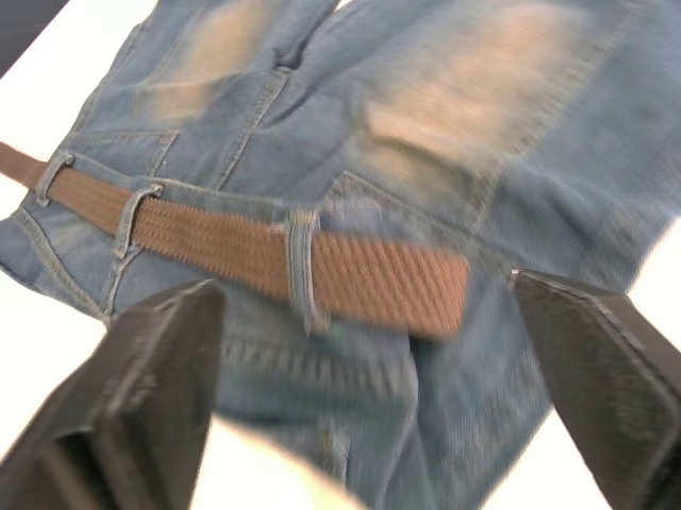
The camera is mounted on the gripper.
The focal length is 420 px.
> Is the surface at <453, 40> further back in the scene than the surface at <605, 81>? Write 1 for yes and 0 for no.
1
> Is the surface at <268, 147> further back in the scene than the surface at <205, 359>? Write 1 for yes and 0 for no.
1
> Is the surface at <534, 225> further back in the scene than the surface at <64, 207>? Write 1 for yes and 0 for no.
0
> Could you tell me how far apart the surface at <205, 359> and the surface at <64, 207> really are (metres)? Use a full sentence.
As the crow flies, the surface at <205, 359> to the surface at <64, 207> is 0.342 m.
> What's the distance between the surface at <268, 147> and the surface at <453, 40> (metres)? Use a full sentence.
The direct distance between the surface at <268, 147> and the surface at <453, 40> works out to 0.146 m.
